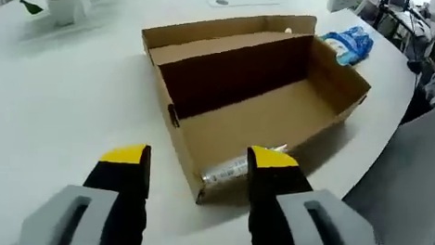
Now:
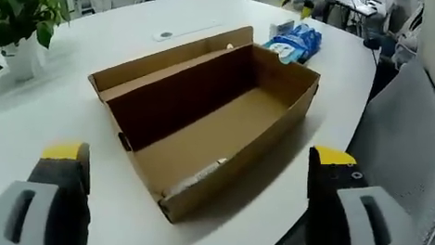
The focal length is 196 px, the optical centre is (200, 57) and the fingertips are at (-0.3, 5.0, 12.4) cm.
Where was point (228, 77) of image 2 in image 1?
[283, 63]
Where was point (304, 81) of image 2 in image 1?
[356, 89]
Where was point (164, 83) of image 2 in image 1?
[219, 57]
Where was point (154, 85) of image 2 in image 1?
[209, 57]
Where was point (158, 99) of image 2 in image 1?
[213, 72]
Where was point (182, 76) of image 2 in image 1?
[238, 53]
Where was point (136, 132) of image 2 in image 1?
[183, 102]
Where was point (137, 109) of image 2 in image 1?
[188, 79]
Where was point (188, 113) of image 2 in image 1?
[235, 92]
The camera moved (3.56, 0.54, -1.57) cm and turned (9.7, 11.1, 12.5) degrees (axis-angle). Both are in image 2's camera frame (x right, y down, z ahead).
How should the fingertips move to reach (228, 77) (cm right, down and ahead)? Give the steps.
Match in image 1: (283, 63)
Lens distortion: too large to triangulate
Estimated depth ≈ 36.2 cm
Right of the camera ≈ 5.3 cm
Down from the camera ≈ 3.8 cm
From the fingertips = (right, down, depth) - fingertips = (5.3, 3.8, 36.2) - (-0.3, 5.0, 12.4) = (5.6, -1.2, 23.8) cm
Would the fingertips close on that exact spot? no
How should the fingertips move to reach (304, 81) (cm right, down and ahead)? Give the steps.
Match in image 1: (356, 89)
Lens distortion: too large to triangulate
Estimated depth ≈ 30.2 cm
Right of the camera ≈ 18.0 cm
Down from the camera ≈ 4.1 cm
From the fingertips = (right, down, depth) - fingertips = (18.0, 4.1, 30.2) - (-0.3, 5.0, 12.4) = (18.3, -0.9, 17.8) cm
Would the fingertips close on that exact spot? no
